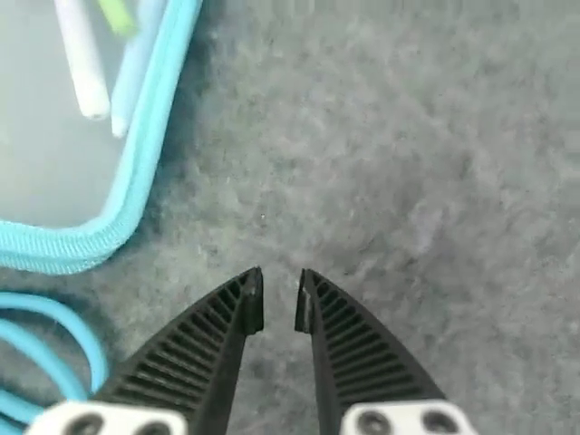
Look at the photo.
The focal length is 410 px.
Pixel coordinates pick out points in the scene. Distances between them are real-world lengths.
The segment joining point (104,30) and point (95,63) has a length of 0.6 inches.
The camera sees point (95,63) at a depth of 6.7 inches.
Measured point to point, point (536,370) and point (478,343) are 1.2 inches apart.
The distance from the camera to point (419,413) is 2.9 inches.
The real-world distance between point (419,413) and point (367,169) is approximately 5.0 inches.
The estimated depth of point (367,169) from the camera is 7.3 inches.
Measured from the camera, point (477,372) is 6.9 inches away.
